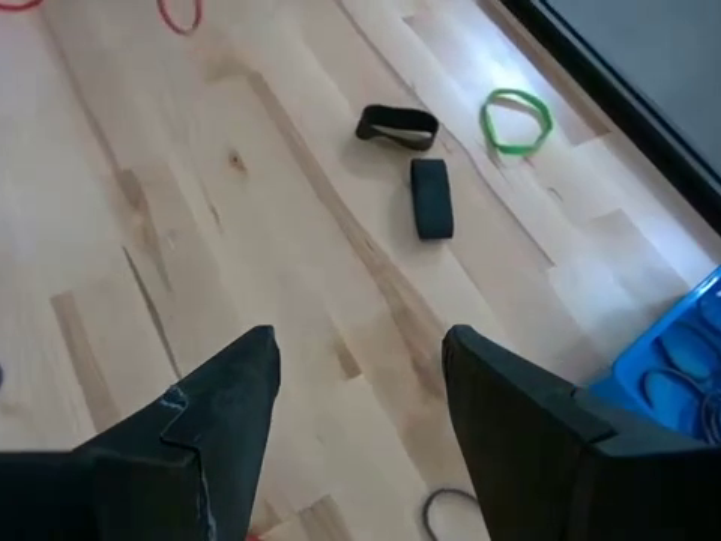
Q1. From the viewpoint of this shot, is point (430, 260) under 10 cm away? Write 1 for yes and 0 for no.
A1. 0

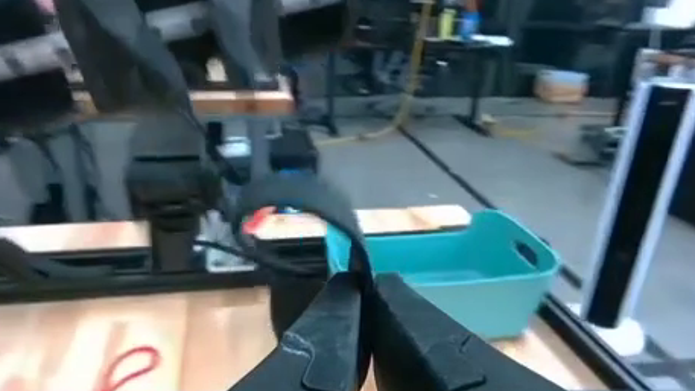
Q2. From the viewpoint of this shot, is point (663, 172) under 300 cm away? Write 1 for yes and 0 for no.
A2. 1

